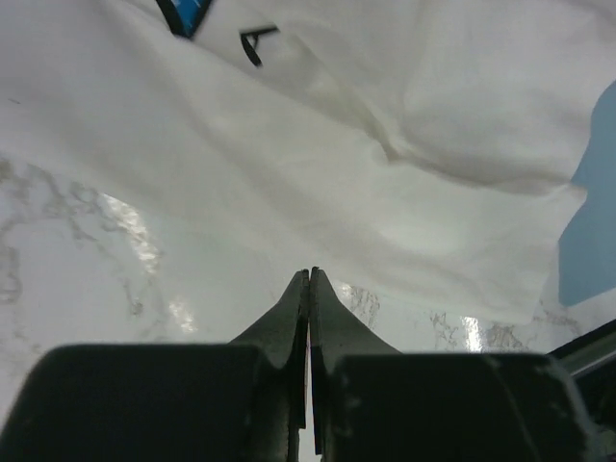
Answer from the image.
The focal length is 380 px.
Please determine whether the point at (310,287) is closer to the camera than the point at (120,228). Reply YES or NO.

YES

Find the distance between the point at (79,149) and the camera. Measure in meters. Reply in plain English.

Seen from the camera, the point at (79,149) lies at a depth of 0.204 m.

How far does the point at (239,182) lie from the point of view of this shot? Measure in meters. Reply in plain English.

The range from the camera to the point at (239,182) is 0.232 m.

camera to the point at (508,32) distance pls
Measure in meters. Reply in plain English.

Looking through the camera, the point at (508,32) is about 0.251 m away.

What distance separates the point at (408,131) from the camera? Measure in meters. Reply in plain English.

The range from the camera to the point at (408,131) is 0.252 m.

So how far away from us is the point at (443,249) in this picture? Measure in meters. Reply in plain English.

The distance from the camera to the point at (443,249) comes out to 0.285 m.

